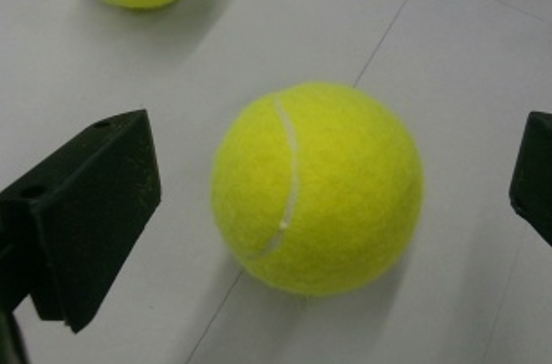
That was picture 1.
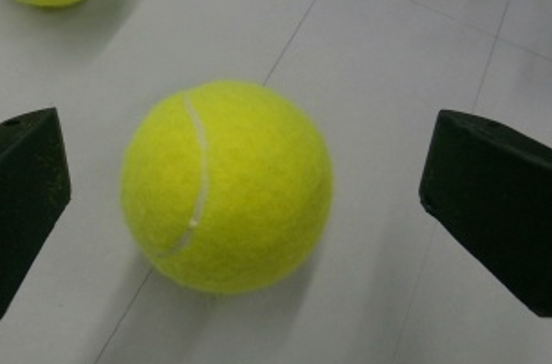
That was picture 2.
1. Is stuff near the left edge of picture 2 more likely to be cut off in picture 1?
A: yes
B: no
B
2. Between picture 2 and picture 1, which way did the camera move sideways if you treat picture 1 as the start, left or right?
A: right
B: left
A
